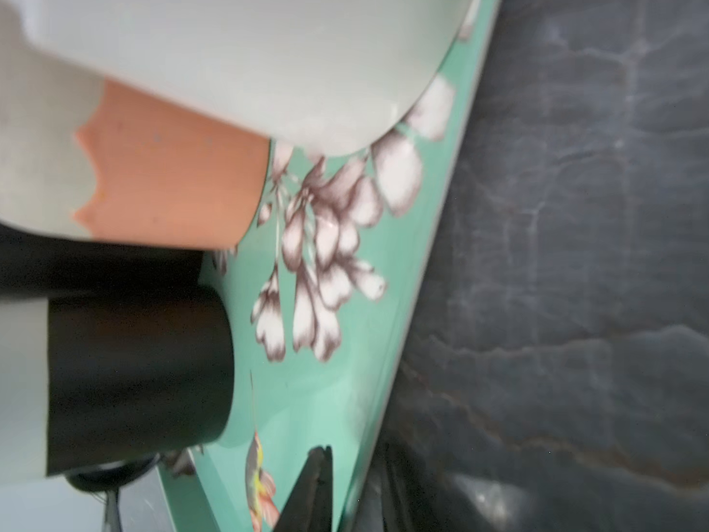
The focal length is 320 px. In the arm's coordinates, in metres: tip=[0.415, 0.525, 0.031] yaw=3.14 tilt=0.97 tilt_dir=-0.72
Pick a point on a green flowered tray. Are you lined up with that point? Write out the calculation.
Green flowered tray: at (317, 282)
Spot straight below the gripper: (366, 455)
Gap right in the picture ≈ -0.023 m
Gap up in the picture ≈ 0.051 m
Picture right, in the arm's axes = (cos(yaw), sin(yaw)) = (cos(3.14), sin(3.14)) = (-1.000, 0.002)
Picture up, in the arm's axes = (-sin(yaw), cos(yaw)) = (-0.002, -1.000)
Move = gap right × picture right + gap up × picture up = -0.023 × (-1.000, 0.002) + 0.051 × (-0.002, -1.000) = (0.023, -0.051) m
Goal = tip + move = (0.415, 0.525) + (0.023, -0.051) = (0.438, 0.474) m
Distance to move = √(0.023² + (-0.051)²) = 0.056 m
Lined up (within 0.02 m)? 0.056 ≥ 0.02, so no
